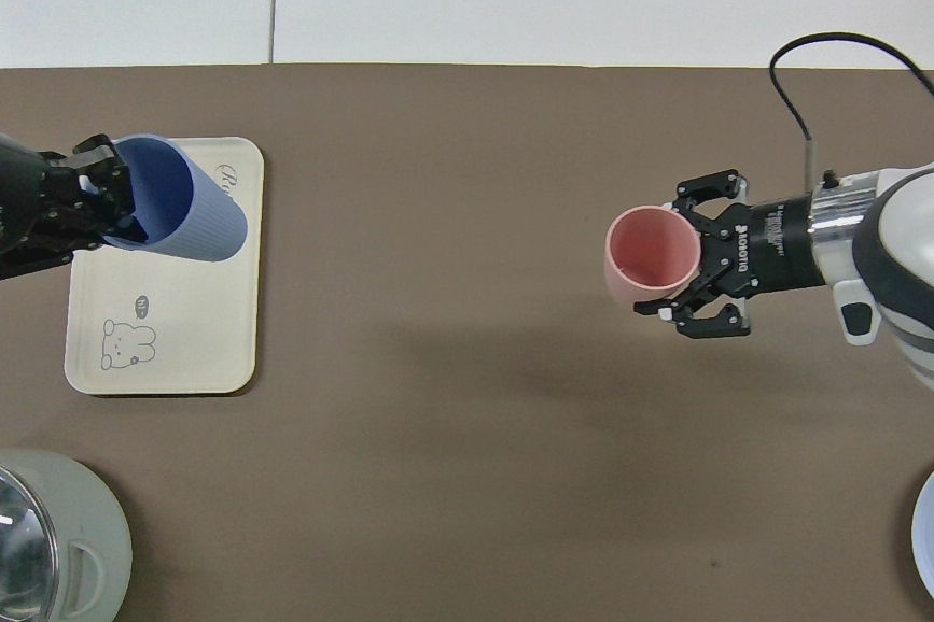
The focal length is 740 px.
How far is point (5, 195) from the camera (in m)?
0.406
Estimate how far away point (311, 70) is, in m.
0.893
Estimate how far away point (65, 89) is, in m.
0.900
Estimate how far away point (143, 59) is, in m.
0.911
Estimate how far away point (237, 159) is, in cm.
88.0
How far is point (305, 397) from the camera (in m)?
0.853
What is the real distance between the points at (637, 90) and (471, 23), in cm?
22.3
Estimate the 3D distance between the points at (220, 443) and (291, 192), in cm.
30.8
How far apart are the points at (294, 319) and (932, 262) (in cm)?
70.2
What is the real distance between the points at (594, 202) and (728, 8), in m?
0.302
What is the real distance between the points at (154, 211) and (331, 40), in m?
0.415
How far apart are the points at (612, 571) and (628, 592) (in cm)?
2.9
